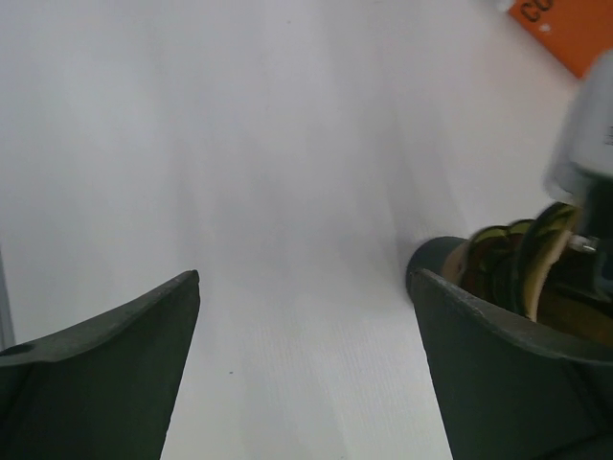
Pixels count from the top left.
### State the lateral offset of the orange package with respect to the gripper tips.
27.9 cm right

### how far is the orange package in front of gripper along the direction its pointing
33.1 cm

